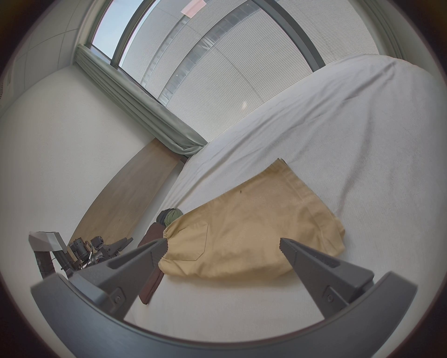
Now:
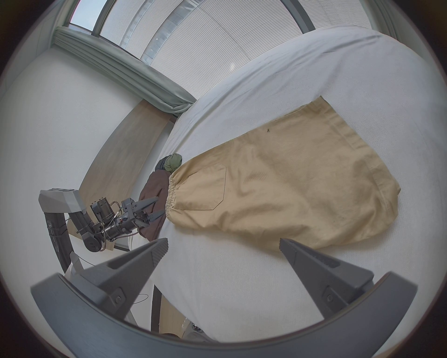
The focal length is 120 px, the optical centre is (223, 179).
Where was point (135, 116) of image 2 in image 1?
[146, 154]
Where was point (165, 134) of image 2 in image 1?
[174, 174]
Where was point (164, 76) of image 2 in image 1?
[176, 117]
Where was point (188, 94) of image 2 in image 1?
[200, 137]
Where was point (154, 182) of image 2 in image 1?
[153, 237]
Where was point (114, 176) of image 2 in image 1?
[117, 214]
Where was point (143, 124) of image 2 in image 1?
[152, 163]
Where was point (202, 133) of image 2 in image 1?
[205, 194]
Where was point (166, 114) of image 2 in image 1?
[177, 154]
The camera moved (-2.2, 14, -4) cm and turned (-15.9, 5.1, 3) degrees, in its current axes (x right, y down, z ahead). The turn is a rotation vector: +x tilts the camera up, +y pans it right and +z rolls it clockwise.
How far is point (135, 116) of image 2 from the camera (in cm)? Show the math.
In image 1: (146, 154)
Lens distortion: too large to triangulate
Depth ≈ 95.3 cm
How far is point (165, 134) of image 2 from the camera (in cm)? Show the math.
In image 1: (174, 174)
Lens distortion: too large to triangulate
Depth ≈ 121.5 cm
